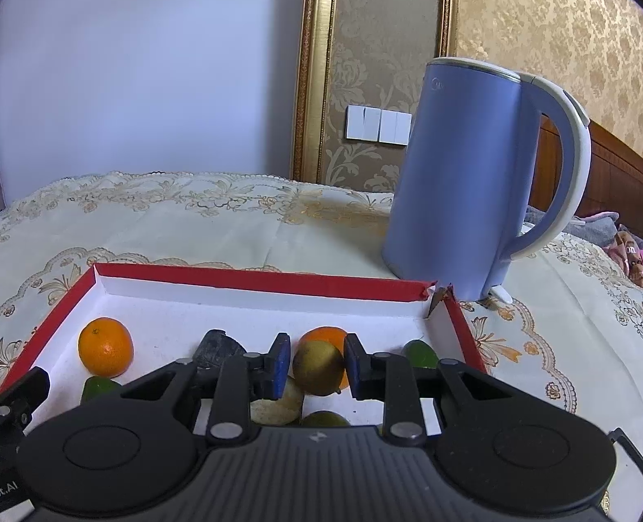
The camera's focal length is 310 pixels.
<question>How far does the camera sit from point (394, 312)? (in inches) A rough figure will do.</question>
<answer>10 inches</answer>
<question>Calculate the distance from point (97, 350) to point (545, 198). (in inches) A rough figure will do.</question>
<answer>44 inches</answer>
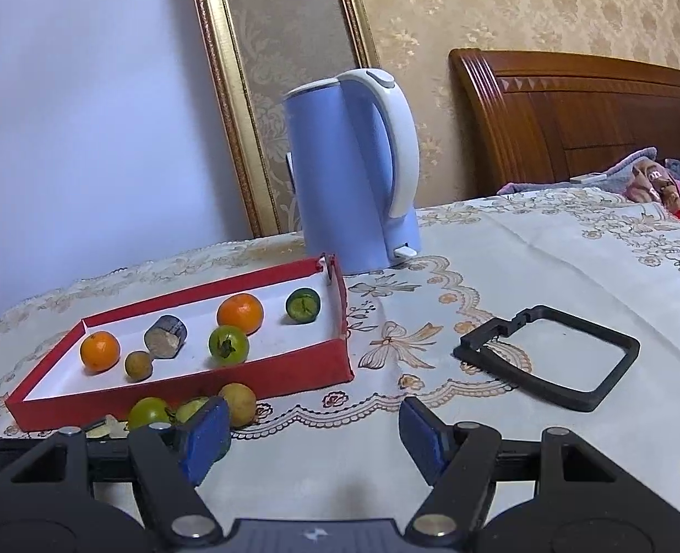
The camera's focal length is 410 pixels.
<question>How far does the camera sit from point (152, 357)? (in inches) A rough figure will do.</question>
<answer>15 inches</answer>
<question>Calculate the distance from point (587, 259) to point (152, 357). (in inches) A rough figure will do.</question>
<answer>18 inches</answer>
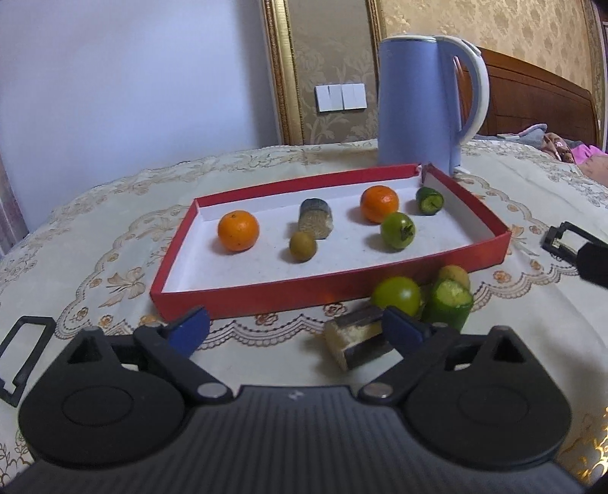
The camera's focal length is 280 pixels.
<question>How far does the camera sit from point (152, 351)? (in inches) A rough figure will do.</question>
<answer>3 inches</answer>
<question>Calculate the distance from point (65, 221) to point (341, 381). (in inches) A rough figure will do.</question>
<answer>26 inches</answer>
